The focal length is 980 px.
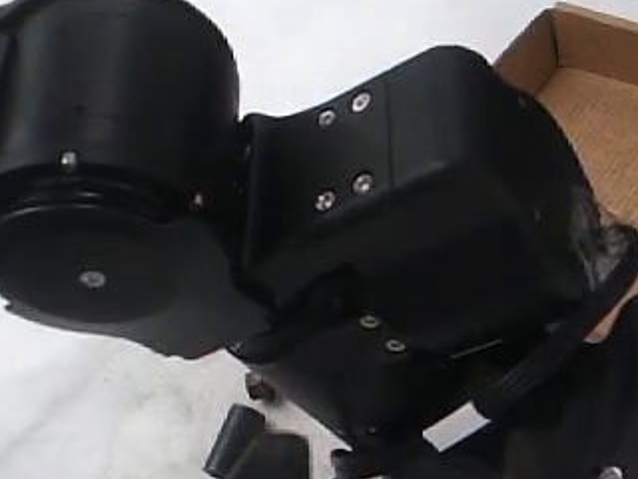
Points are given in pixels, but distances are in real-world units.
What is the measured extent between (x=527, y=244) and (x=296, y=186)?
0.190 feet

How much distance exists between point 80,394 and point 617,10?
365mm

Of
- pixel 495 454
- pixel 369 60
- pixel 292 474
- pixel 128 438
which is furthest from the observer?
pixel 369 60

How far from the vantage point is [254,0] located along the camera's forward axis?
672mm

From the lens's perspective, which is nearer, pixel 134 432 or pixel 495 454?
pixel 495 454

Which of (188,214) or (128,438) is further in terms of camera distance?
(128,438)

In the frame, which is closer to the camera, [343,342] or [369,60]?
[343,342]

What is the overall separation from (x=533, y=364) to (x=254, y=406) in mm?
254

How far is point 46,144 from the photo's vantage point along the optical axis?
21.0 centimetres

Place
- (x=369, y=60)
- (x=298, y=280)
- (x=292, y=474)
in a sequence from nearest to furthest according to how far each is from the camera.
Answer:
(x=292, y=474)
(x=298, y=280)
(x=369, y=60)

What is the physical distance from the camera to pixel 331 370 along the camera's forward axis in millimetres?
271

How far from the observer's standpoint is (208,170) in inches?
8.89

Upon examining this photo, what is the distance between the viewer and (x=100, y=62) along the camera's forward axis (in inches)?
8.65

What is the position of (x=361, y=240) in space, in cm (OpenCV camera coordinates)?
(1.0, 0.0, 23.1)

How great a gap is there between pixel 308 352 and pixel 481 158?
80 mm

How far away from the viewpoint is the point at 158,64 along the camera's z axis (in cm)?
22.4

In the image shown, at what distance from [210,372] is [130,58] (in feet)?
1.018

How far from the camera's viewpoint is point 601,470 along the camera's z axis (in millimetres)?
245

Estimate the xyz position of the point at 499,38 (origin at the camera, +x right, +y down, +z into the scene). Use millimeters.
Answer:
(106, -118, 567)

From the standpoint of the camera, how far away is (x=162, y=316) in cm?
24.7

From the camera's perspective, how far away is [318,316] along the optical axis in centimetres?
25.2

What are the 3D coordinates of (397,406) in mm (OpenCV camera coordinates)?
(23, 48, 280)

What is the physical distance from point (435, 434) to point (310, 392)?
0.125 feet
